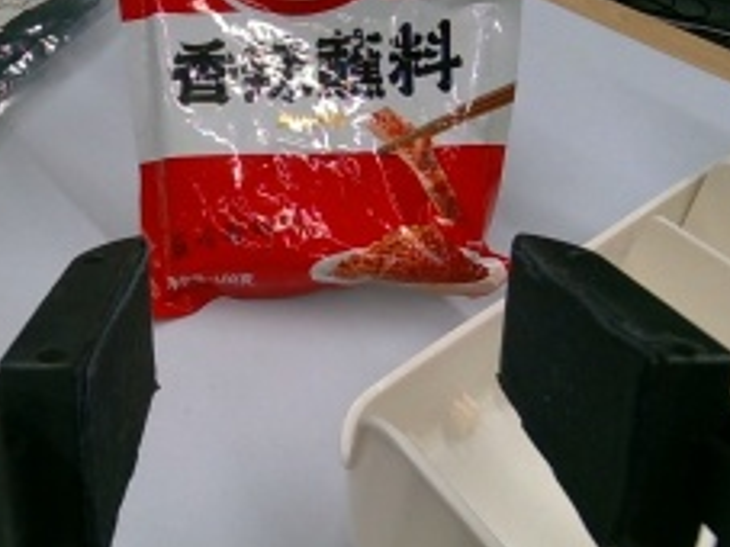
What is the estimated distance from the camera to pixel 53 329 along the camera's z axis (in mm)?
72

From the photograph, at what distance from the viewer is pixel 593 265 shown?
0.094m

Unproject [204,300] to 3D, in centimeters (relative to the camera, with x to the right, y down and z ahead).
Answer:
(-6.6, 1.1, 28.1)

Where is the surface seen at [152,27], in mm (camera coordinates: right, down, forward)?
(-82, -96, 259)

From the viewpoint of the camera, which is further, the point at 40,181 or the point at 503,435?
the point at 40,181

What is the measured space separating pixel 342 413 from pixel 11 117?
0.807 feet

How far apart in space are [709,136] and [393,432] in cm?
31.2

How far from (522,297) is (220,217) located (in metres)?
0.197

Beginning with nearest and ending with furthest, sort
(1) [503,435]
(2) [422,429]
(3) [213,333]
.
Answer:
(2) [422,429]
(1) [503,435]
(3) [213,333]

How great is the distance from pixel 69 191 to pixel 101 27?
0.507 ft

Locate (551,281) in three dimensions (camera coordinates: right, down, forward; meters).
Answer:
(0.023, 0.001, 0.091)

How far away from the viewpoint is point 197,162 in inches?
10.73

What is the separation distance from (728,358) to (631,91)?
374mm

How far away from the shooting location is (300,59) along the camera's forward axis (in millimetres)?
264

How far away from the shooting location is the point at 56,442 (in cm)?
6.8

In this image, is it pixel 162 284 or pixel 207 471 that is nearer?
pixel 207 471

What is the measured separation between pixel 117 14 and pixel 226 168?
0.227 m

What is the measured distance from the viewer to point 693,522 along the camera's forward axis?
80 mm

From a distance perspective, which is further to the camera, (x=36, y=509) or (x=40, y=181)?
(x=40, y=181)

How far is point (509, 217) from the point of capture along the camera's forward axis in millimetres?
334

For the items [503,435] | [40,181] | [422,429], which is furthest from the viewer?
[40,181]

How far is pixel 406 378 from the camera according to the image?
20.5 centimetres

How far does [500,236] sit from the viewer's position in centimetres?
32.4
